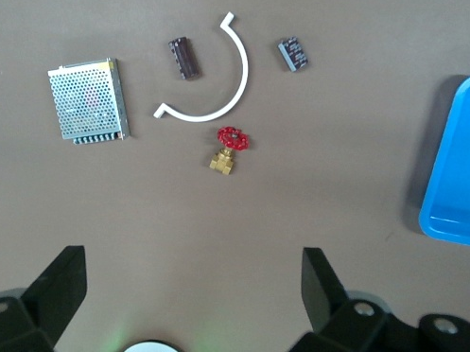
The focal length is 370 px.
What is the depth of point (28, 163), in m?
0.633
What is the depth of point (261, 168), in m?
0.608
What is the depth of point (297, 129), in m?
0.592
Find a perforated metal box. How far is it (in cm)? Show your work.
Pixel: (86, 89)
Endpoints: (81, 63), (96, 141)
Apparent span = √((96 − 81)² + (141 − 63)²) = 79 px
Real span ≈ 12.3 cm
Depth = focal length × real span ÷ apparent span = 370 × 12.3 ÷ 79 = 57.6 cm
